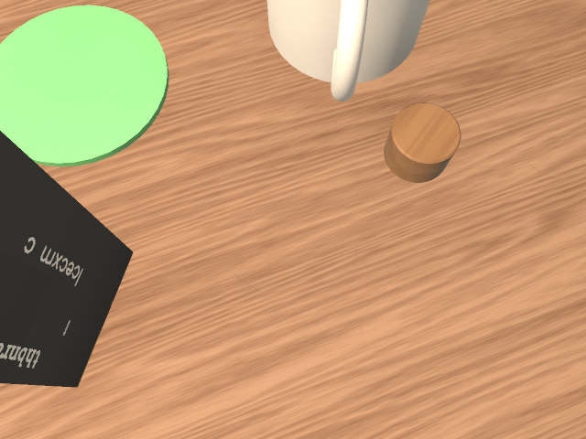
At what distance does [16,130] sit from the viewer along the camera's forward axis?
9.88 inches

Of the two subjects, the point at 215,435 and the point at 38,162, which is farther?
the point at 38,162

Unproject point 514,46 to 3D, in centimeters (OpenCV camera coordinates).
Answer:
(11.9, -9.3, 27.2)

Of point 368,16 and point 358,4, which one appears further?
point 368,16

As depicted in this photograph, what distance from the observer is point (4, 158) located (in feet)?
0.432

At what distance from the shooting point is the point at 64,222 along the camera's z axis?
0.553 ft

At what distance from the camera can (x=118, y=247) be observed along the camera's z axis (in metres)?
0.216

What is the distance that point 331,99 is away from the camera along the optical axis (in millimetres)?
261

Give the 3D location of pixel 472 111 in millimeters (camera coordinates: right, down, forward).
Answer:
(92, -55, 259)

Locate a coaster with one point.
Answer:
(80, 84)

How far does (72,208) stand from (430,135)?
0.498 ft

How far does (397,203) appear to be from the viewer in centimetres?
24.2

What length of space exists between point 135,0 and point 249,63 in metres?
0.078

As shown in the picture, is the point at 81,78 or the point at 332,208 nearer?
the point at 332,208

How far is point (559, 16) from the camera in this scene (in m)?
0.279

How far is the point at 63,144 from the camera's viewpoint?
248 mm

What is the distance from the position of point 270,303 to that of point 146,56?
145 millimetres

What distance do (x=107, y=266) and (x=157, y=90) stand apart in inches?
3.89
